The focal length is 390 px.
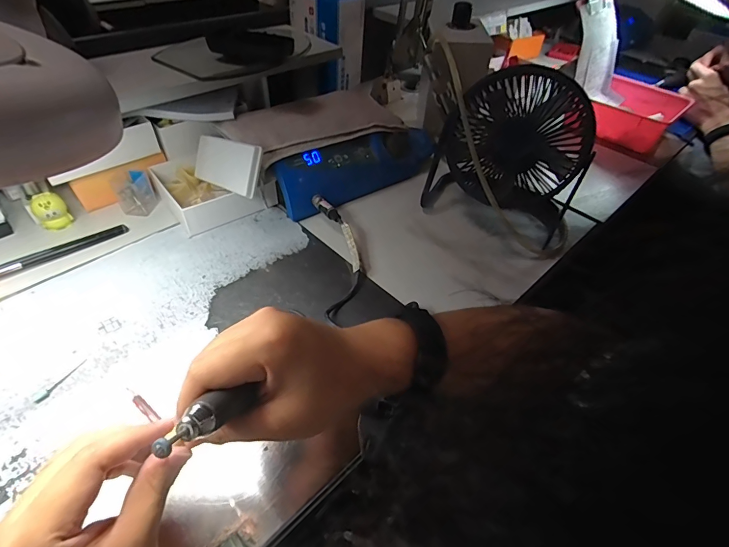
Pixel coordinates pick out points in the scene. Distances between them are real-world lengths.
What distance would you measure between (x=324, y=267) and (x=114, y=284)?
0.757ft

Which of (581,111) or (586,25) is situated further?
(586,25)

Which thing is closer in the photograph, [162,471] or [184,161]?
[162,471]

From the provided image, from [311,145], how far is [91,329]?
1.080 feet

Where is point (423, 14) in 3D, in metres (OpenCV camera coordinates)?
(0.103, -0.452, 0.684)

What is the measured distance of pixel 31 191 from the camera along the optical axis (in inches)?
19.13

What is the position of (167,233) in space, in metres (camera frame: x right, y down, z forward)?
(-0.250, -0.051, 0.496)

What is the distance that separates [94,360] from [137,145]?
296mm

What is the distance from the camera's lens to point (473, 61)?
59.9cm

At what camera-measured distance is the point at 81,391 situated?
0.344 m

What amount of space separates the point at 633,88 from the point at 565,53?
40.3 cm

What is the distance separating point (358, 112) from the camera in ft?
1.941

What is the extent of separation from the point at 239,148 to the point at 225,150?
0.031 m

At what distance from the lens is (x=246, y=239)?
49.4 cm

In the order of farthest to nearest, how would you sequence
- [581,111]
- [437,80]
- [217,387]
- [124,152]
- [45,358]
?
[437,80] → [124,152] → [581,111] → [45,358] → [217,387]

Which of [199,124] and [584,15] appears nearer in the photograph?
[199,124]

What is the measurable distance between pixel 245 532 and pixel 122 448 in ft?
0.387

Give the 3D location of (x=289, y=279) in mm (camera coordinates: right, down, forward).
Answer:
(-87, 6, 450)

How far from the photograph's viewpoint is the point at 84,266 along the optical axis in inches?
17.83

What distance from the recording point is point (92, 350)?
0.373 m

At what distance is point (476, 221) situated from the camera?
54.5 centimetres

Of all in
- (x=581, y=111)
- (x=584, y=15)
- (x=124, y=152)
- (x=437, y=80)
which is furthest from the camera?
(x=584, y=15)

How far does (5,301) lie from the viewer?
0.414 m
